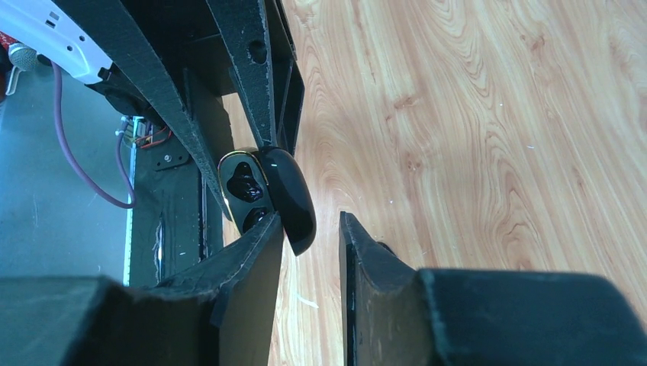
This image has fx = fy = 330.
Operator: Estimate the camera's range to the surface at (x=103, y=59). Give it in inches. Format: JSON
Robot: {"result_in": 15.4}
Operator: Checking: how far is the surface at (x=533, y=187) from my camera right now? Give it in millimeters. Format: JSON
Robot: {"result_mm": 372}
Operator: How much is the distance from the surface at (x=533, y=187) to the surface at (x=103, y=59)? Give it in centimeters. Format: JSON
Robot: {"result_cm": 53.0}
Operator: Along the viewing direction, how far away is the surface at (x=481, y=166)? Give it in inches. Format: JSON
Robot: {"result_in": 15.5}
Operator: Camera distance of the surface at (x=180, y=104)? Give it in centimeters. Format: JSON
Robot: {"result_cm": 14.3}
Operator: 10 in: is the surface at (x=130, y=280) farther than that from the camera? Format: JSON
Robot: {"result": true}
